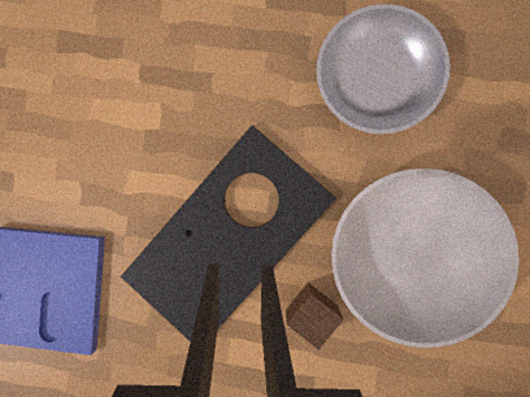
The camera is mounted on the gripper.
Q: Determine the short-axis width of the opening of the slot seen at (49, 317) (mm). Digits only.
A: 17
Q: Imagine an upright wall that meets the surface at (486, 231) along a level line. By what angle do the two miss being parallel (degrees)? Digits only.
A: 37
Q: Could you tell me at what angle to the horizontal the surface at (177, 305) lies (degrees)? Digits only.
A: 0
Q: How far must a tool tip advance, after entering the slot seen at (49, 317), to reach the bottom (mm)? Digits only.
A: 4
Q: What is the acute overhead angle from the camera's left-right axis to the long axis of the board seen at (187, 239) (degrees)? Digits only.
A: 49
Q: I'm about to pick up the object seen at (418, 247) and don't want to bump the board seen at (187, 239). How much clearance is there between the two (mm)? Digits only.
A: 17
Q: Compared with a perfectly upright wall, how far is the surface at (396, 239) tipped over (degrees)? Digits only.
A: 90
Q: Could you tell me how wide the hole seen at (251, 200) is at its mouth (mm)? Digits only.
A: 43
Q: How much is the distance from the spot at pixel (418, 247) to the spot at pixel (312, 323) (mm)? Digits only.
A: 99
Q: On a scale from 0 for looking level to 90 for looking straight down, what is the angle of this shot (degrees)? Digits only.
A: 86
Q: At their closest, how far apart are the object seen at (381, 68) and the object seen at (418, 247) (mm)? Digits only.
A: 29
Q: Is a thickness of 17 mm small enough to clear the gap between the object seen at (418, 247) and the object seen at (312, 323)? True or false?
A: false
